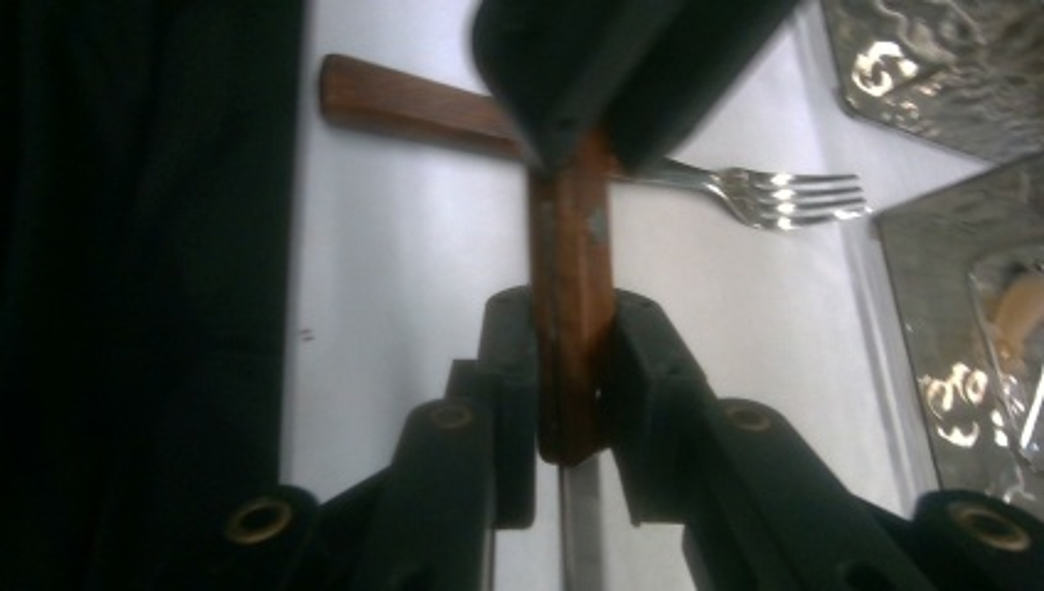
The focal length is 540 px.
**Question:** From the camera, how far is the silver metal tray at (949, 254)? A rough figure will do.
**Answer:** About 217 mm

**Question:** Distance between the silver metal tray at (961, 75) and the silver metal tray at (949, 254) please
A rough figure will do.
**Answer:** About 87 mm

